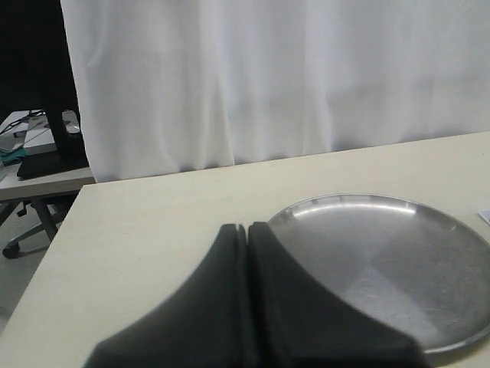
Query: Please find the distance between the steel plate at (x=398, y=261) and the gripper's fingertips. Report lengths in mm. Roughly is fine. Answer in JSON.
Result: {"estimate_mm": 353}
